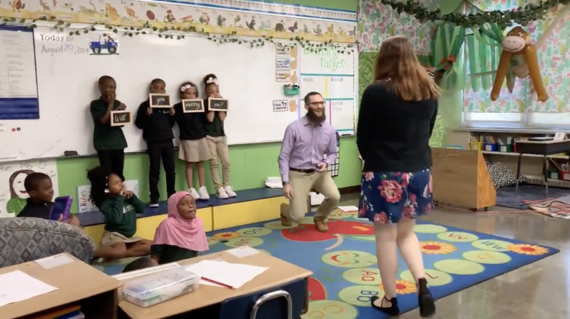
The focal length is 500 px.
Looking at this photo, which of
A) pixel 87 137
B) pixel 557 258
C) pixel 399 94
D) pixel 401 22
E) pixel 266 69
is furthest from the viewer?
pixel 401 22

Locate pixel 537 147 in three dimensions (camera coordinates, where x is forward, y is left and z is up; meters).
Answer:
(5.43, -2.76, 0.13)

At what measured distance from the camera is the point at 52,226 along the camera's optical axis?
190 cm

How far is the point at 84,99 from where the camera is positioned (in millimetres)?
4117

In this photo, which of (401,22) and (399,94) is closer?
(399,94)

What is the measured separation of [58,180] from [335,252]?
2.31 meters

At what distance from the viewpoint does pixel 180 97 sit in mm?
4613

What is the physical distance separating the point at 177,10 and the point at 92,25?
793 mm

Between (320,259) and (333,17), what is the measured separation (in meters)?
3.19

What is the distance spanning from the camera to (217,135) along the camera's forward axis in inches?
187

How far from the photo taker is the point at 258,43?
5074mm

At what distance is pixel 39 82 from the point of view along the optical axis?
389 cm

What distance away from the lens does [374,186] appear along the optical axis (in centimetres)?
239

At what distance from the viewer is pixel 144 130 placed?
4383 mm

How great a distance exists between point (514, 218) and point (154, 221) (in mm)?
3280

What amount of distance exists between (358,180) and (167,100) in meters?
2.76

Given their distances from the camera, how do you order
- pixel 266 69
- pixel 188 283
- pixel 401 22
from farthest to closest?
pixel 401 22
pixel 266 69
pixel 188 283

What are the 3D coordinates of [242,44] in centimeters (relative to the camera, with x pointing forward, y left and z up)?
(497, 42, 115)

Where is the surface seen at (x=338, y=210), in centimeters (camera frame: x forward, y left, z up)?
(507, -55, -52)

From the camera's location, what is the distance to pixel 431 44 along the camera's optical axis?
22.5 feet

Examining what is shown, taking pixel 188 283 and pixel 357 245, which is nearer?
pixel 188 283

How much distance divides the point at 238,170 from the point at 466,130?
3.58 metres

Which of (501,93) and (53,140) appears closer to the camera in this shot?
(53,140)
